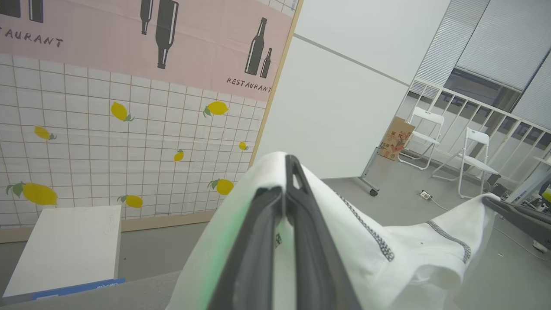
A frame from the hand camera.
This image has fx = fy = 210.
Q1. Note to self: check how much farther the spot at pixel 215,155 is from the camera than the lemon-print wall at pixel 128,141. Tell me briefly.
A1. Roughly 176mm farther from the camera.

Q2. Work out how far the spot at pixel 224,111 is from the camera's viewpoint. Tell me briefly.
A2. The spot at pixel 224,111 sits about 763mm away.

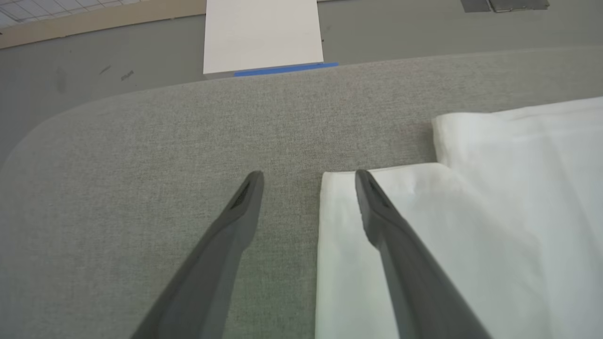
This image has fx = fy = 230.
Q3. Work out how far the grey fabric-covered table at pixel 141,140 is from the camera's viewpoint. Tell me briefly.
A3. The grey fabric-covered table at pixel 141,140 sits about 162mm away.

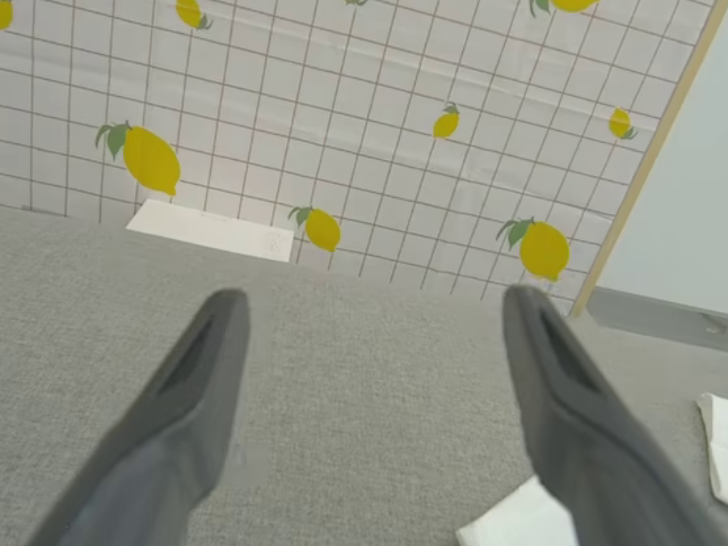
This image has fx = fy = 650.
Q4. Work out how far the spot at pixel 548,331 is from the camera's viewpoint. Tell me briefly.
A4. The spot at pixel 548,331 sits about 96mm away.

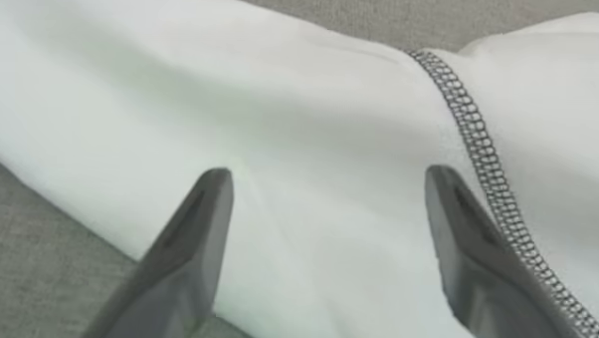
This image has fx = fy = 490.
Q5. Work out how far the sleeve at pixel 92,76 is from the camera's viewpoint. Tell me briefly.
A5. The sleeve at pixel 92,76 sits about 146mm away.

